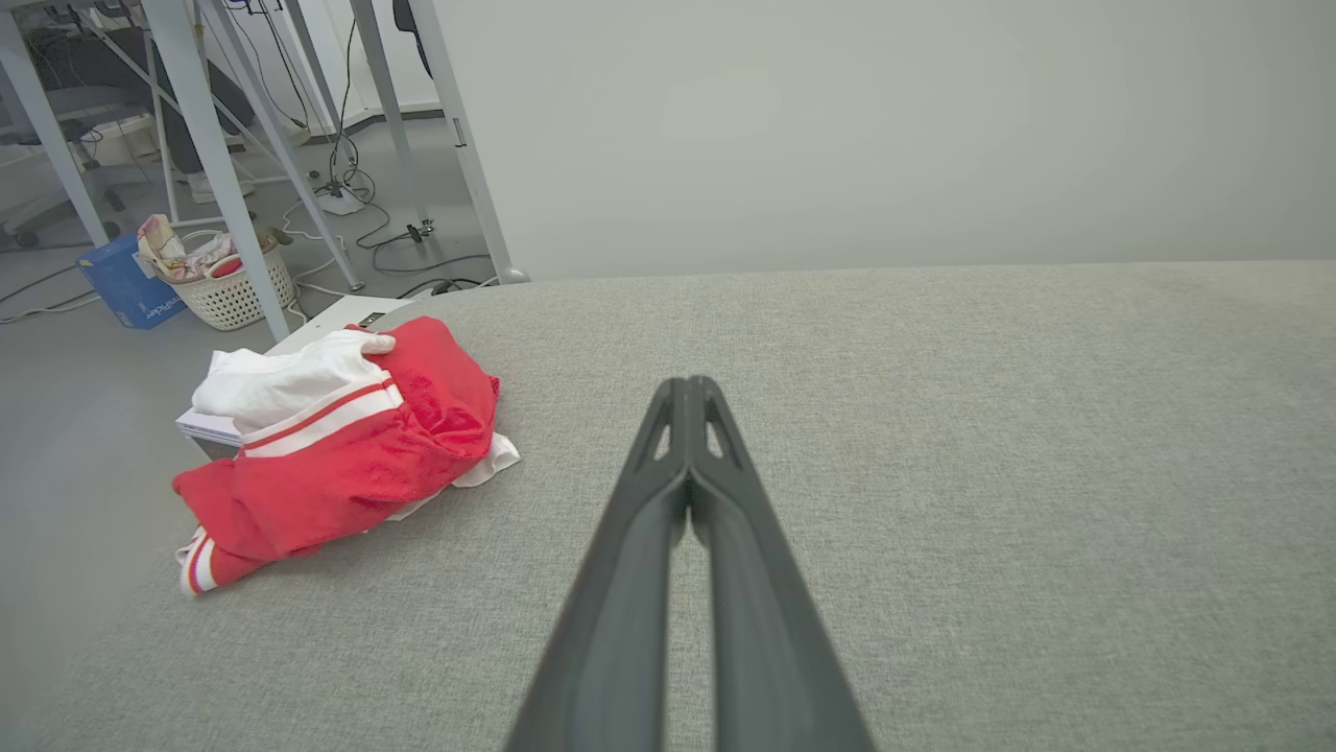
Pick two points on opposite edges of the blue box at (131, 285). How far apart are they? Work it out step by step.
Real span ~ 21.5 cm
Endpoints: (102, 246), (159, 323)
Span in pixels = sqrt((159 - 102)**2 + (323 - 246)**2) = 96 px
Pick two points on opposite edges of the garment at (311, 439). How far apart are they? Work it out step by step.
Real span ~ 18.2 cm
Endpoints: (175, 489), (488, 376)
Span in pixels = sqrt((488 - 175)**2 + (489 - 376)**2) = 333 px
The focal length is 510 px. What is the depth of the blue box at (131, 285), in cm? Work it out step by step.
Depth = focal length * real span / span in pixels = 510 * 21.5 / 96 = 114.2 cm
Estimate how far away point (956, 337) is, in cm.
34.5
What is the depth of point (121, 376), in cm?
110.3
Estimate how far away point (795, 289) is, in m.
0.426
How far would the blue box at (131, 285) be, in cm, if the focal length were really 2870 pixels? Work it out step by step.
Depth = focal length * real span / span in pixels = 2870 * 21.5 / 96 = 642.8 cm
